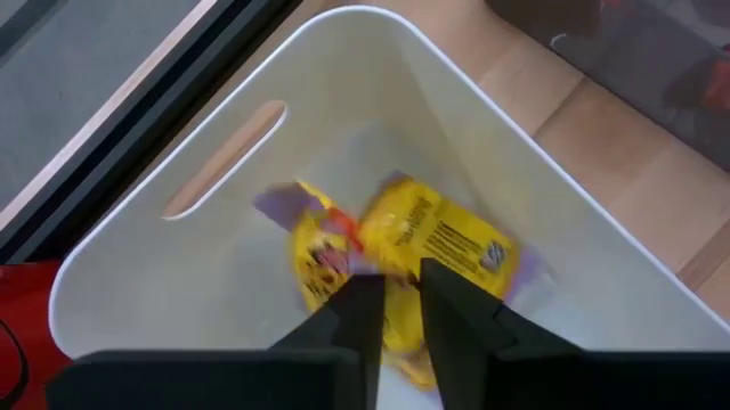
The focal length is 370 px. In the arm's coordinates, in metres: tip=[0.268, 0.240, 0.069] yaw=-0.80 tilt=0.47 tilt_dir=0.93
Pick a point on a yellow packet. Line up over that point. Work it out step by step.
Yellow packet: pixel (439, 245)
Going straight down, the gripper lands at: (401, 266)
Error right in the image ≈ 0.017 m
Error up in the image ≈ 0.009 m
Image right, in the arm's axes = (cos(yaw), sin(yaw)) = (cos(-0.80), sin(-0.80)) = (0.697, -0.717)
Image up, in the arm's axes = (-sin(yaw), cos(yaw)) = (0.717, 0.697)
Move = error right × image right + error up × image up = 0.017 × (0.697, -0.717) + 0.009 × (0.717, 0.697) = (0.018, -0.006) m
New position = tip + move = (0.268, 0.240) + (0.018, -0.006) = (0.286, 0.234) m
Length of the move = √(0.018² + (-0.006)²) = 0.019 m
Lined up to begin with (within 0.02 m)? 0.019 < 0.02, so yes
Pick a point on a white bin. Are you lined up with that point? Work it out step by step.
White bin: pixel (343, 68)
Going straight down, the gripper lands at: (401, 266)
Error right in the image ≈ -0.019 m
Error up in the image ≈ 0.068 m
Image right, in the arm's axes = (cos(yaw), sin(yaw)) = (cos(-0.80), sin(-0.80)) = (0.697, -0.717)
Image up, in the arm's axes = (-sin(yaw), cos(yaw)) = (0.717, 0.697)
Move = error right × image right + error up × image up = -0.019 × (0.697, -0.717) + 0.068 × (0.717, 0.697) = (0.036, 0.061) m
New position = tip + move = (0.268, 0.240) + (0.036, 0.061) = (0.304, 0.301) m
Length of the move = √(0.036² + 0.061²) = 0.071 m
Lined up (within 0.02 m)? 0.071 ≥ 0.02, so no
